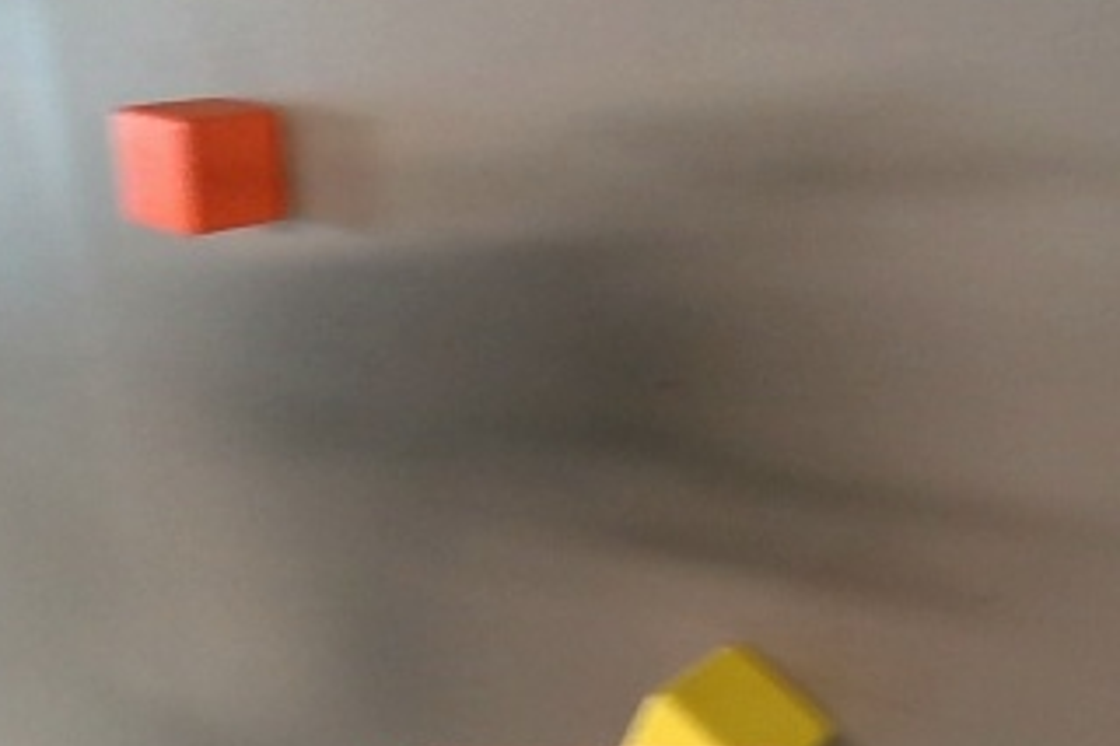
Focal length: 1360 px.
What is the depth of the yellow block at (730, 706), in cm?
50.9
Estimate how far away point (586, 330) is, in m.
0.518
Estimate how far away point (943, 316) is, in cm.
42.4
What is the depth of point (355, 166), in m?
0.572
